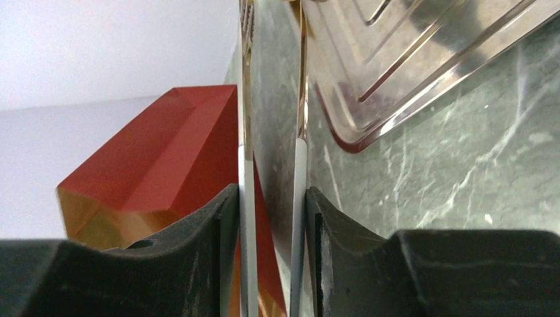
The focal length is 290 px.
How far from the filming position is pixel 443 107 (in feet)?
0.601

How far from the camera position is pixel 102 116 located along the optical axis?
2.377 feet

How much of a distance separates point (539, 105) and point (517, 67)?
0.070 feet

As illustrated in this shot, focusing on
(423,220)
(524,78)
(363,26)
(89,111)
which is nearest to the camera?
(524,78)

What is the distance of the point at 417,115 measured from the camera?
203 millimetres

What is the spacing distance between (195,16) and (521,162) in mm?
490

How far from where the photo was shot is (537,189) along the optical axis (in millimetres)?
142

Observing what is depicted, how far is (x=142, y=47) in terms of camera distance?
528 mm

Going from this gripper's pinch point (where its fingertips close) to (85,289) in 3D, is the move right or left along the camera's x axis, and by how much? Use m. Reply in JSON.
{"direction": "left", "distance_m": 0.022}

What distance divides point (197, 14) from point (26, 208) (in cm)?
57.8

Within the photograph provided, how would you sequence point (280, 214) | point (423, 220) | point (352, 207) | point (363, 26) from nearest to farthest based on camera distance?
point (423, 220)
point (363, 26)
point (352, 207)
point (280, 214)

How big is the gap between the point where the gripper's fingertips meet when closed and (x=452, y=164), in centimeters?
11.9

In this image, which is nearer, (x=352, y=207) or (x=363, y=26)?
(x=363, y=26)

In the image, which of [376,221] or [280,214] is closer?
[376,221]

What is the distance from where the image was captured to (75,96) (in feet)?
2.136

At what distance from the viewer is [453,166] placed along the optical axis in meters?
0.183

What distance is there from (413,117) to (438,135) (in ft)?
0.078

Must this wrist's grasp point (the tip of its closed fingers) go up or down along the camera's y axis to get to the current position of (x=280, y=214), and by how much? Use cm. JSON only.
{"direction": "down", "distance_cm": 7.9}

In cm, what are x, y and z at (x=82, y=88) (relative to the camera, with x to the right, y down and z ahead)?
(-44.8, -15.1, 62.6)

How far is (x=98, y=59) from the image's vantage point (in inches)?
21.03

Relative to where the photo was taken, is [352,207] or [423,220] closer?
[423,220]

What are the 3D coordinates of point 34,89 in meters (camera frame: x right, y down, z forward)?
(-0.522, -0.140, 0.588)

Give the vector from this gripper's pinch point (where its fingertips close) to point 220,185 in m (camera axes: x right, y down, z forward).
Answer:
(-0.062, 0.011, 0.151)

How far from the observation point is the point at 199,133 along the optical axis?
1.045 feet

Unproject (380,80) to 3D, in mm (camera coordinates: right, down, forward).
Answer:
(76, -61, 228)

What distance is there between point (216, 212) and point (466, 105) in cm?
15.6

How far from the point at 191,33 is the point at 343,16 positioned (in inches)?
14.07
